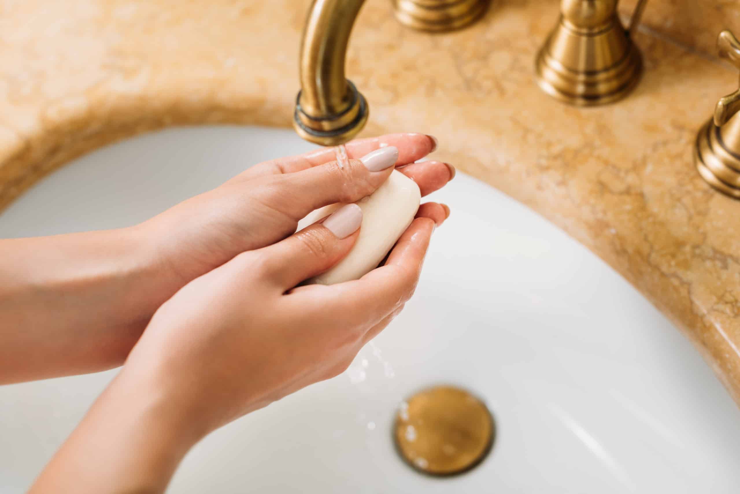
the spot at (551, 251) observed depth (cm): 57
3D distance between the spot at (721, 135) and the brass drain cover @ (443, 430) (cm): 23
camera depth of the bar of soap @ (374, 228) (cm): 52
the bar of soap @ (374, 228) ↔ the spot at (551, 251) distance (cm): 12
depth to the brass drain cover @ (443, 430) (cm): 58
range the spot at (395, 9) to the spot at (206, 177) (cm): 17
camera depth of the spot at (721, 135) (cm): 51
